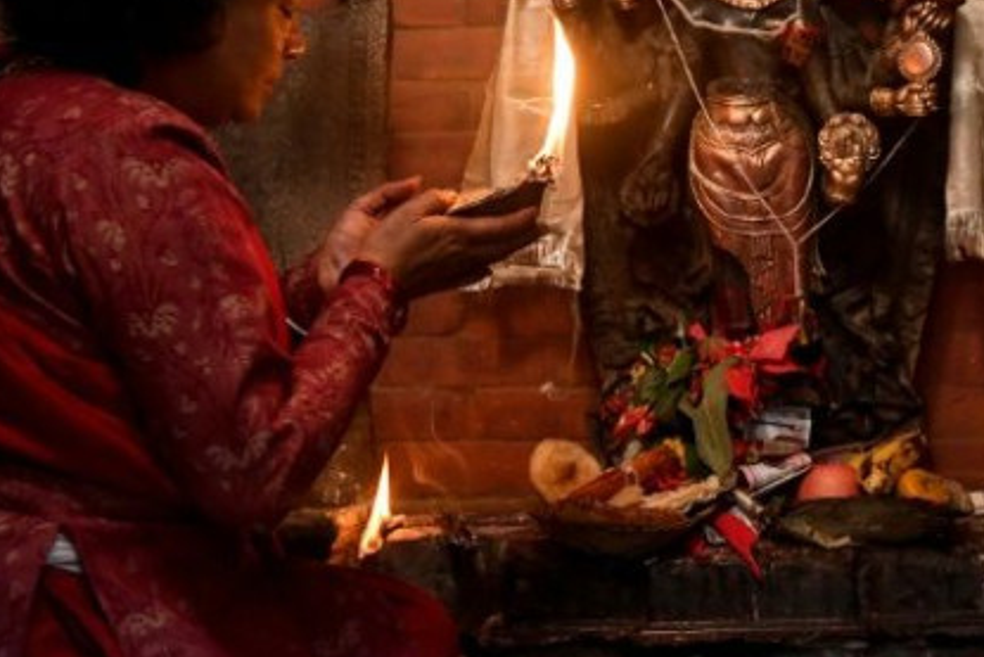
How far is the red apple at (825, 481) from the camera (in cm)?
421.9
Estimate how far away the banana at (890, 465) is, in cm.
434.4
